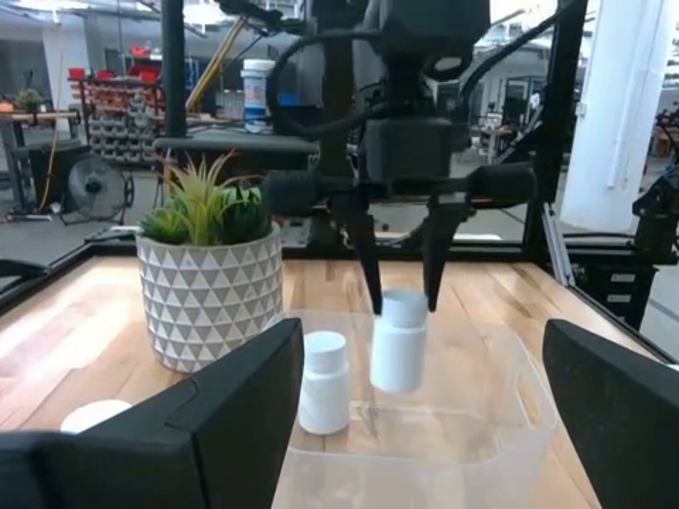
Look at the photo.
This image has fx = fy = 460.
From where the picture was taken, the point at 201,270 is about 16.4 in away.
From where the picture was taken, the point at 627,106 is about 123.1 in away.
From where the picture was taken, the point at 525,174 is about 11.9 in away.
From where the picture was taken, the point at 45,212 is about 161.5 in away.
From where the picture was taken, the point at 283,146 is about 40.5 in away.
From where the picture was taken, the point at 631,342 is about 19.6 in away.
